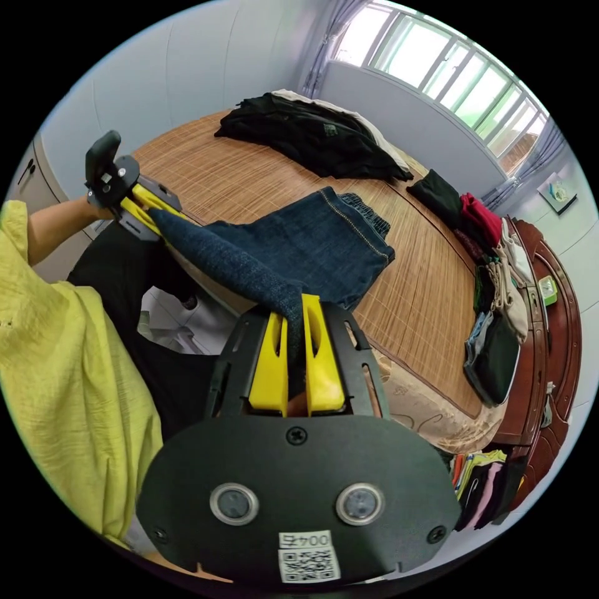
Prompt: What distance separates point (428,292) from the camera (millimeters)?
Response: Relative to the camera, point (428,292) sits at a depth of 640 mm.

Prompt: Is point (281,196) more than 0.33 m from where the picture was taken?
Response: Yep.

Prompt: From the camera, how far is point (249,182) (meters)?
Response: Along the camera's viewing axis, point (249,182) is 0.602 m out.

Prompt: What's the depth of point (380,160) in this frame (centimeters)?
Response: The estimated depth of point (380,160) from the camera is 72.3 cm.

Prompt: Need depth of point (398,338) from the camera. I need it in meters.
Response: Relative to the camera, point (398,338) sits at a depth of 0.534 m.

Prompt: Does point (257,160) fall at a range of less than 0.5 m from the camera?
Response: Nope.

